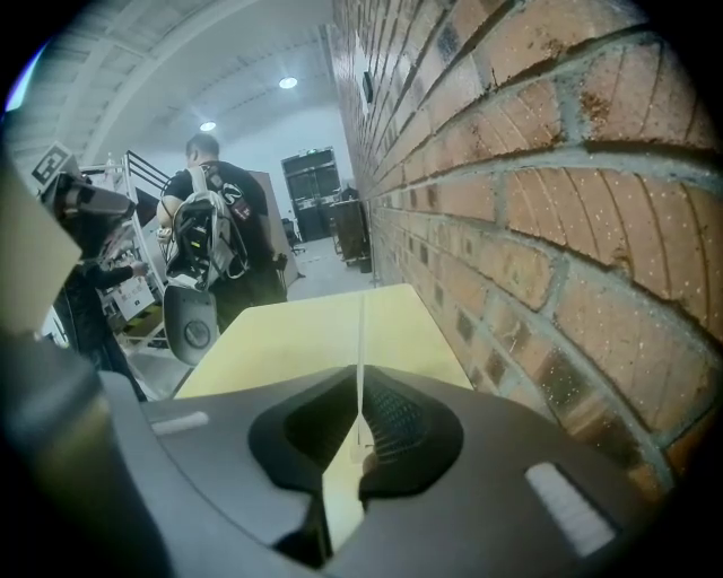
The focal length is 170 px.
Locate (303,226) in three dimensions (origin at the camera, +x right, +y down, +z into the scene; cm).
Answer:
(-180.2, -168.4, 501.9)

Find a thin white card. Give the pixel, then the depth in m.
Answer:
(362, 326), 0.397 m

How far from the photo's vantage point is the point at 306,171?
172.36 inches

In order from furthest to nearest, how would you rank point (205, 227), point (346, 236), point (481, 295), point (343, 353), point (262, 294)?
point (346, 236)
point (262, 294)
point (205, 227)
point (343, 353)
point (481, 295)

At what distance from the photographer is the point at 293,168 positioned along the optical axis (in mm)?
4313

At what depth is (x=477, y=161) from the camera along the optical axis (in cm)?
13.2

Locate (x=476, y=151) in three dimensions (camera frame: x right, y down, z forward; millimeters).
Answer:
(114, -129, 128)

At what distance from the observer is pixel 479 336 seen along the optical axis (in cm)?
19.2

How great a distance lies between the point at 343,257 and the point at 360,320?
2.312 m

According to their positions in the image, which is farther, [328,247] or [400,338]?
[328,247]

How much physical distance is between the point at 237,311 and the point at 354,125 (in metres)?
1.687

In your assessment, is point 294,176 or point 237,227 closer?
point 237,227

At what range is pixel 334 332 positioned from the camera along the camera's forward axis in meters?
0.393

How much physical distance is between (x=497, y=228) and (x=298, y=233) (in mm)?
5555

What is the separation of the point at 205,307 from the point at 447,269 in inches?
40.83

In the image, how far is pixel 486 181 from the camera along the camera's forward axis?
13.0 cm

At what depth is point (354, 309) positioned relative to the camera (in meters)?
0.464

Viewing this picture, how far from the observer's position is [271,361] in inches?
13.00
